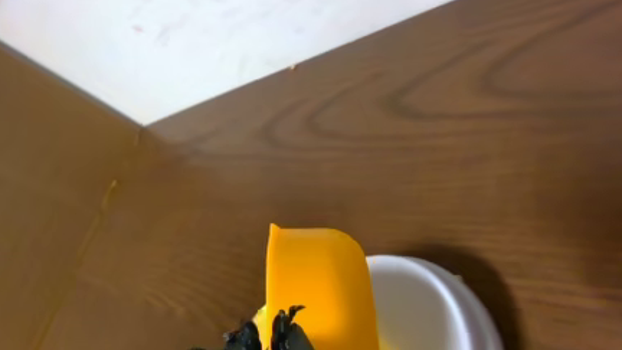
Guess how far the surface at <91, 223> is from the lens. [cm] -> The camera sees the surface at <91, 223> at a depth of 92.6 centimetres.
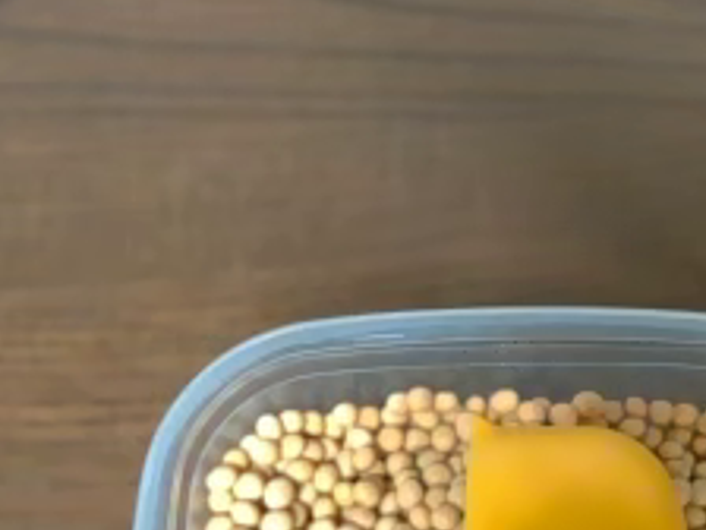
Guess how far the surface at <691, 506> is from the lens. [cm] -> The camera sees the surface at <691, 506> at a depth of 22.8 centimetres.
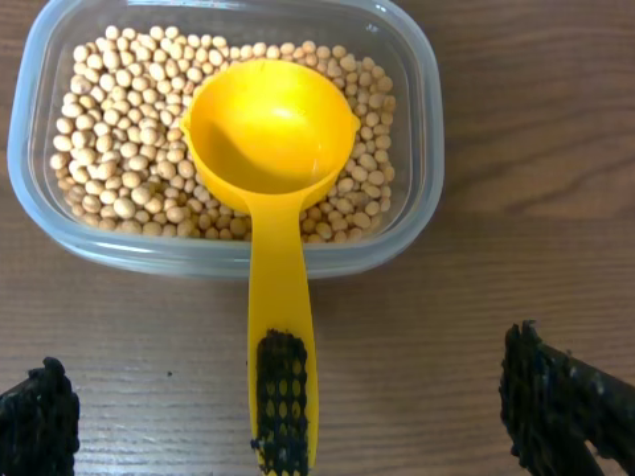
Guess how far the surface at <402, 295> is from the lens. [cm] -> The camera sees the surface at <402, 295> at a depth of 23.6 centimetres.
